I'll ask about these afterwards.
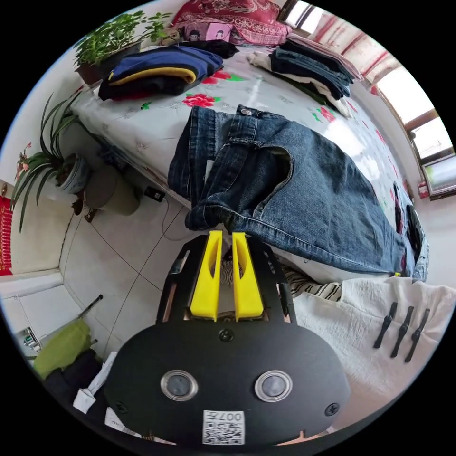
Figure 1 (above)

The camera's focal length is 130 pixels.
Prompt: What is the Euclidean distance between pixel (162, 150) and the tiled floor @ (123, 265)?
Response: About 118.6 centimeters

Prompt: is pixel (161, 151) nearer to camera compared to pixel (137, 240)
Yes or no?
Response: Yes

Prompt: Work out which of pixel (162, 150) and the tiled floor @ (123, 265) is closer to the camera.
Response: Pixel (162, 150)

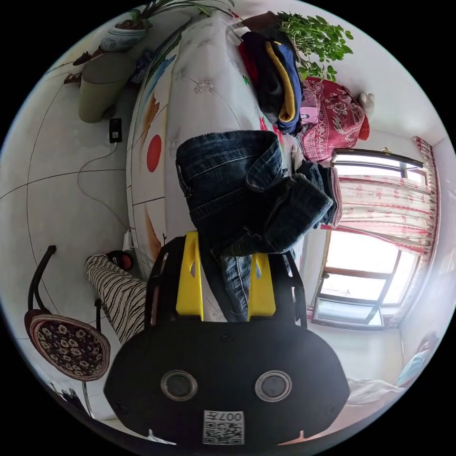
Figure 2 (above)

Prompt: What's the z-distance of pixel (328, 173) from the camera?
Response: About 57.7 centimeters

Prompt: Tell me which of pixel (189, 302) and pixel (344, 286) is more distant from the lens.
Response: Pixel (344, 286)

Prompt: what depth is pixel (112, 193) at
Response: About 58.7 centimeters

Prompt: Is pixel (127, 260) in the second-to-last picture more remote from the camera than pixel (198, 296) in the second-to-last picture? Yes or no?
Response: Yes

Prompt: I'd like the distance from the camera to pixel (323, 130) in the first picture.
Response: About 31.4 centimeters

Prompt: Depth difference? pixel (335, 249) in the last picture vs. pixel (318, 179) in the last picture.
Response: About 124.5 centimeters

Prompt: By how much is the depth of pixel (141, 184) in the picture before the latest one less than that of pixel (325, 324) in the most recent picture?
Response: 70.2 centimeters

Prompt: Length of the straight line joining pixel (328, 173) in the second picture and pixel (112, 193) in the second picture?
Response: About 123.1 centimeters

